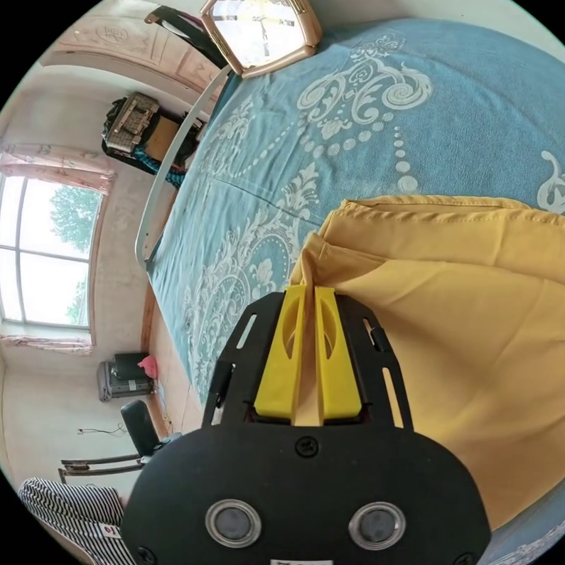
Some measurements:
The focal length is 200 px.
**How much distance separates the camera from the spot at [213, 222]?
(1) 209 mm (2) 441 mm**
(2) 441 mm

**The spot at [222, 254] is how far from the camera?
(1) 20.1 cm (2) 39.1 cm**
(2) 39.1 cm

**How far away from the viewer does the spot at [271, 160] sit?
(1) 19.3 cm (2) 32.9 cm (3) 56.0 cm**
(2) 32.9 cm

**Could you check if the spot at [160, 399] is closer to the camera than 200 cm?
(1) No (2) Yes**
(1) No

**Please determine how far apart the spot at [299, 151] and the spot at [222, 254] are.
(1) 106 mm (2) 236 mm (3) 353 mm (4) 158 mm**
(2) 236 mm

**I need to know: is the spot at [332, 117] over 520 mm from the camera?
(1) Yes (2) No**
(2) No

